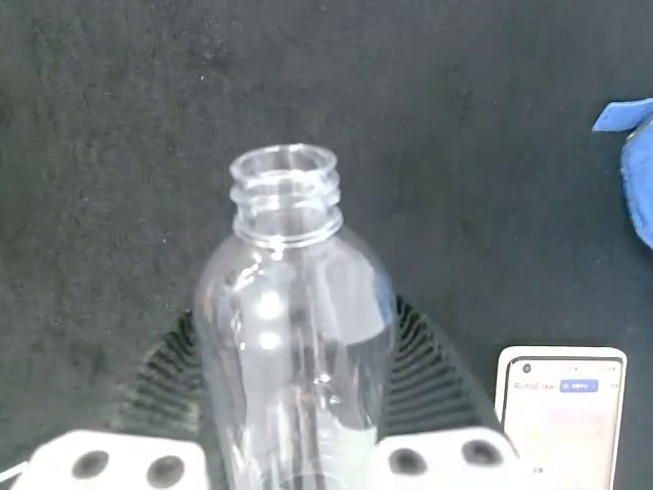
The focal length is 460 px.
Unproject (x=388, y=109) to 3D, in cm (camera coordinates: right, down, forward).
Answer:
(3.4, -6.5, 23.2)

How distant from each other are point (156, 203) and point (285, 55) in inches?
3.66

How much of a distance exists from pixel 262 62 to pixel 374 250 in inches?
4.18

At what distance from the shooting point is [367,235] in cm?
23.4

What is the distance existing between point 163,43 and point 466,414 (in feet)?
0.663

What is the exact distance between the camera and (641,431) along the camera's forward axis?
0.876 ft

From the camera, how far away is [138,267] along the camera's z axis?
0.218 metres

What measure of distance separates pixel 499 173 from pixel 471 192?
0.72 inches

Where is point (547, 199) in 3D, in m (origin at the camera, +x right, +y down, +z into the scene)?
(0.121, -0.022, 0.248)

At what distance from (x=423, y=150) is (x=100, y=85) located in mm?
156

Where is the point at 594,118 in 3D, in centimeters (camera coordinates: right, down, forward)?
(14.7, -6.6, 25.0)

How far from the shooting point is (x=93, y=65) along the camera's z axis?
0.209m

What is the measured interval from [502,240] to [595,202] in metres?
0.057

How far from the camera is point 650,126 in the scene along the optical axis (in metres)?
0.242

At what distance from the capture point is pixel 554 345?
0.830ft

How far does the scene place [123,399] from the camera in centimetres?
8.9

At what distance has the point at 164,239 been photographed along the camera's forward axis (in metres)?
0.219

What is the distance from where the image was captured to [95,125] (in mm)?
211
